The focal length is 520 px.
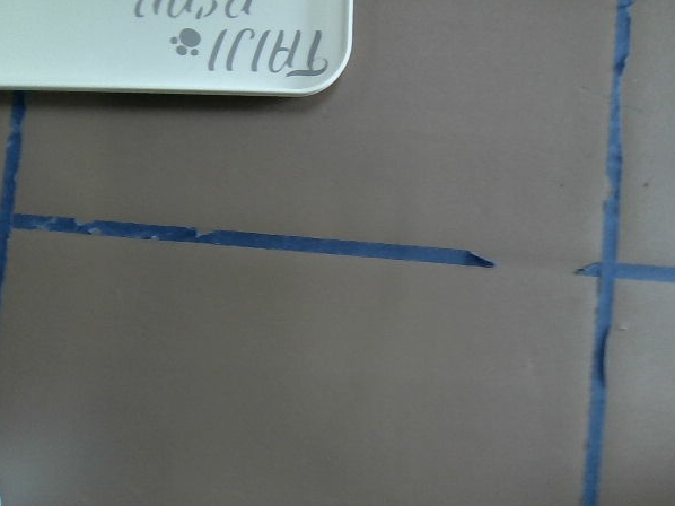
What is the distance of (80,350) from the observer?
336mm

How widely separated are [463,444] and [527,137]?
20.4cm

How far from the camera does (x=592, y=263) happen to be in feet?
1.116

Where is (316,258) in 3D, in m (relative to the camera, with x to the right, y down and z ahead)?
(-0.014, 0.003, 0.340)

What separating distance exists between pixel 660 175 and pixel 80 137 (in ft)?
1.259

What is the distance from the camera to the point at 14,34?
0.348 meters

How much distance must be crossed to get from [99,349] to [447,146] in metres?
0.263

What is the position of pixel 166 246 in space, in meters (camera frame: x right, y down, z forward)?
(-0.112, -0.004, 0.340)

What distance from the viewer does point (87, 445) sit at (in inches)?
13.04

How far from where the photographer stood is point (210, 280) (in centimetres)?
33.9

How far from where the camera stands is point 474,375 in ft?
1.099

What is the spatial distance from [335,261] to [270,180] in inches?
2.71

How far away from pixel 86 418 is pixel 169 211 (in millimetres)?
143

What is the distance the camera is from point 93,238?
1.118ft

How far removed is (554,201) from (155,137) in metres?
0.266

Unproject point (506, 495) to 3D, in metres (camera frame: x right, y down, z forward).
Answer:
(0.107, 0.153, 0.330)

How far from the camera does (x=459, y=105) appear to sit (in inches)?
13.69

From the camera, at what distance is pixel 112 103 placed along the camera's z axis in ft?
1.141

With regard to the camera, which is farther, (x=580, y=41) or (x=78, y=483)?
(x=580, y=41)
